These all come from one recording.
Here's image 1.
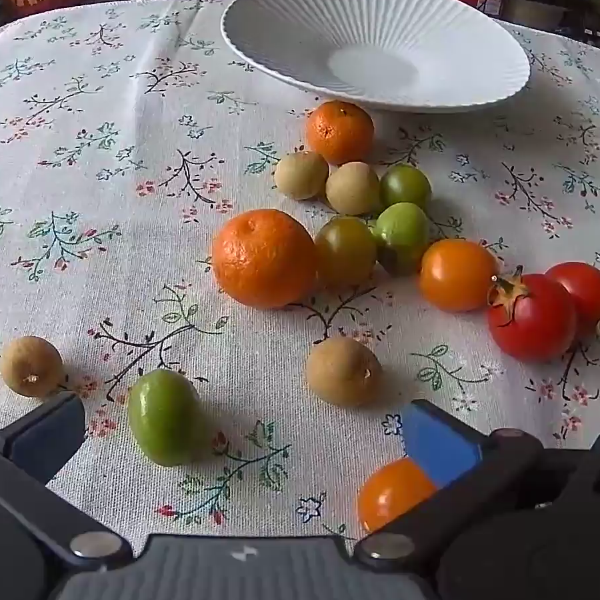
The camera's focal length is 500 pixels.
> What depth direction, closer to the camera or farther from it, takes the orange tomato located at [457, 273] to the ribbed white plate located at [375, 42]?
farther
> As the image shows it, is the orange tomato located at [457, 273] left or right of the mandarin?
right
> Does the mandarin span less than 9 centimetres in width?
yes
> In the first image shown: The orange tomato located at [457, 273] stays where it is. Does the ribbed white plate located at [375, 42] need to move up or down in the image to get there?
down
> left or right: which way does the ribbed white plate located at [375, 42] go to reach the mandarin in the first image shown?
left
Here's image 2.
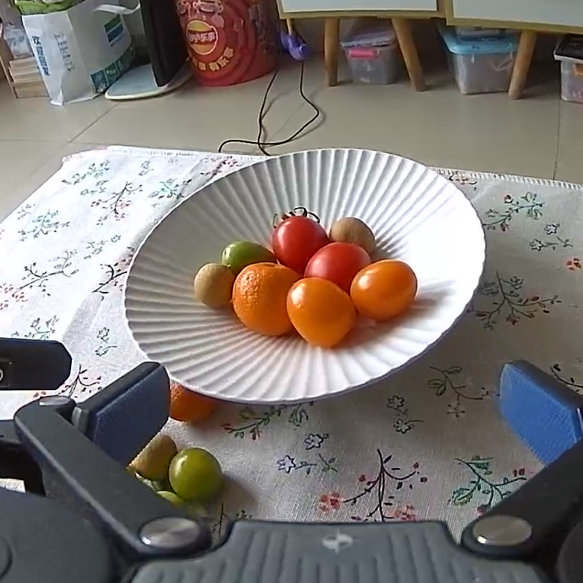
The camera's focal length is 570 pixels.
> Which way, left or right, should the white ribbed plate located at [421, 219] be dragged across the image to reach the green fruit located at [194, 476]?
left
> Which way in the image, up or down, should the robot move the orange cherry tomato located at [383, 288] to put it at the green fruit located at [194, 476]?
down
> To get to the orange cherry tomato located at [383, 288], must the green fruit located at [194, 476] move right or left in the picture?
right
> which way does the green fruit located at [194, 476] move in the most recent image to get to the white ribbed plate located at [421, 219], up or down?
up
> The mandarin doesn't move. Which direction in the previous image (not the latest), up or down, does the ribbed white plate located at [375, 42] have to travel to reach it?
down
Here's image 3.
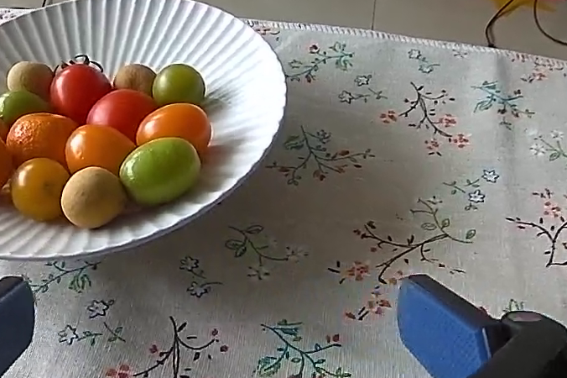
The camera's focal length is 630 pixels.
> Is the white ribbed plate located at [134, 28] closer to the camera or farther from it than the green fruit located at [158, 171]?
farther
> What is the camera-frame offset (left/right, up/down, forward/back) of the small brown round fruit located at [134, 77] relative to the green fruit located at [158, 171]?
2.0 centimetres left, then 4.6 centimetres up, then 7.6 centimetres forward
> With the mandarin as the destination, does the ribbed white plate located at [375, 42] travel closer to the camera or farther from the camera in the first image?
closer
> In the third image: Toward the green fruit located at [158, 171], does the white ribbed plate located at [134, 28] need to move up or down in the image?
down
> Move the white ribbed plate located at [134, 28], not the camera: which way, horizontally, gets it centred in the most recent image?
right
